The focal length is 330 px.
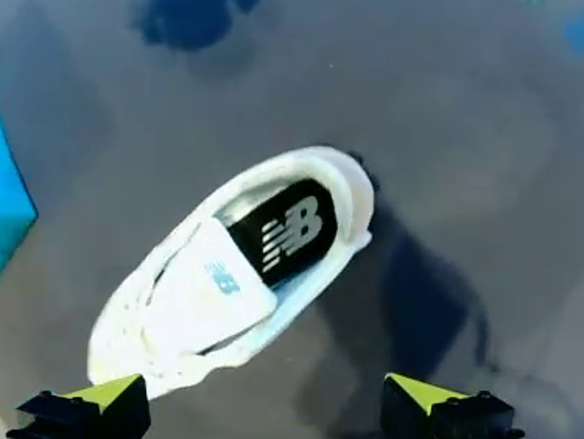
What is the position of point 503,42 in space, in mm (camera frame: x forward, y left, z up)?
(271, -237, 202)

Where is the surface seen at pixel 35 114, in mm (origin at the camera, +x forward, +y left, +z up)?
(304, 313, 143)

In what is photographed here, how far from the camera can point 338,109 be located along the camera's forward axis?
0.920 feet

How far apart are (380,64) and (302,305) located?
230 millimetres

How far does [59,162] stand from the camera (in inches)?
11.73

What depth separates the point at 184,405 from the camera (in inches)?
11.00

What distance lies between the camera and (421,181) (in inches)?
10.79

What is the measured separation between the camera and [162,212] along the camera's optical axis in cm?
28.7

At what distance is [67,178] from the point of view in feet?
0.97

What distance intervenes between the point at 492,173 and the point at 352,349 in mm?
211

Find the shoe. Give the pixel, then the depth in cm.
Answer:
(223,270), 18.8 cm

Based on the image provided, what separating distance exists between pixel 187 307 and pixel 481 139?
11.48 inches

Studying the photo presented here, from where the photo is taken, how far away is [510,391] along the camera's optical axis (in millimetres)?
260

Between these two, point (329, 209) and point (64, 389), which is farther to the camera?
point (64, 389)

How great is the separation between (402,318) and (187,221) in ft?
0.65

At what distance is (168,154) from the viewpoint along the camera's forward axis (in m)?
0.29

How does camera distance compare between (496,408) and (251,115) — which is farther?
(251,115)

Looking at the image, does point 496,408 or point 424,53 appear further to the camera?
point 424,53
